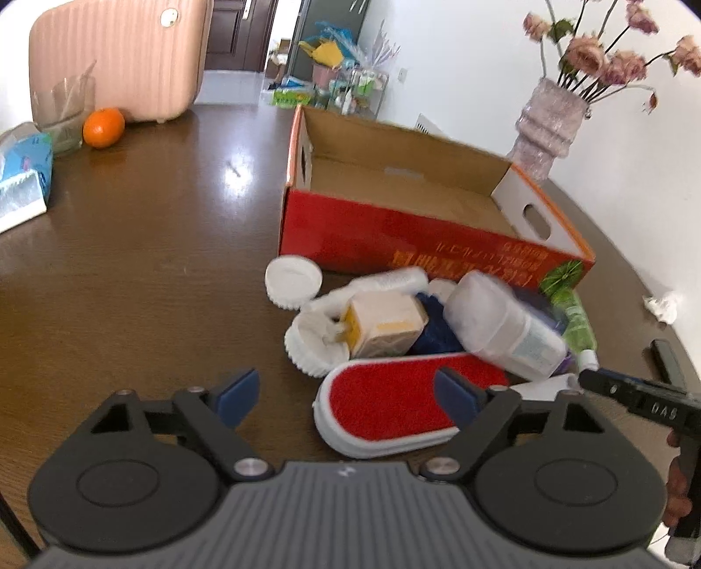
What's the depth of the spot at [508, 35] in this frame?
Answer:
830 millimeters.
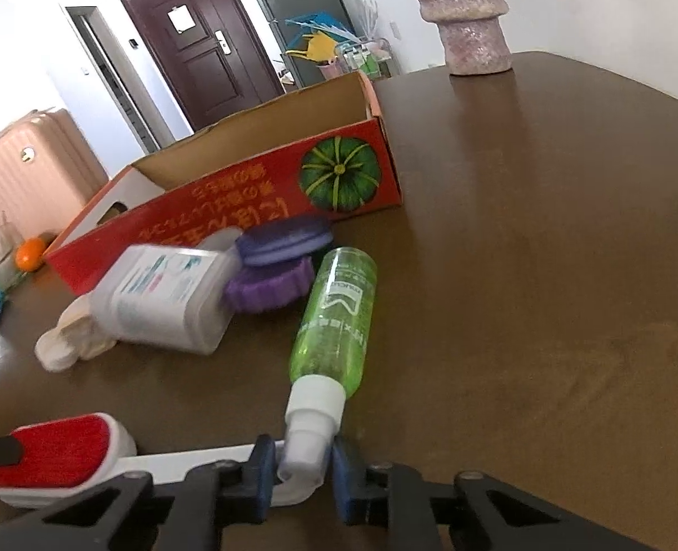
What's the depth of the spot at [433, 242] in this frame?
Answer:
261 millimeters.
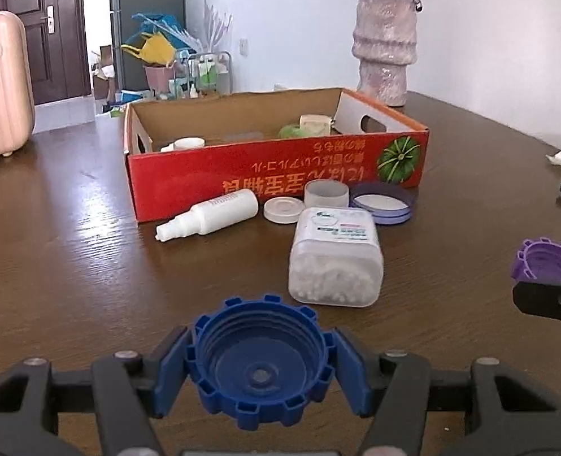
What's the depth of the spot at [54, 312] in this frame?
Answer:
281 millimeters.
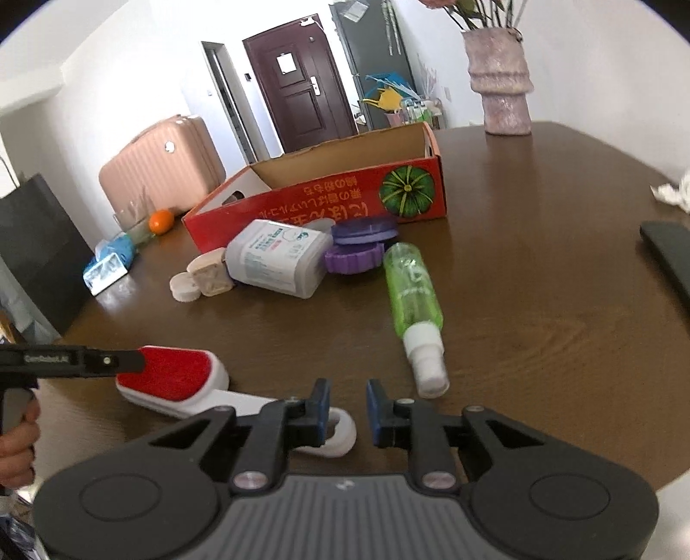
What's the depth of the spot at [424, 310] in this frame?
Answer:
194 millimeters.
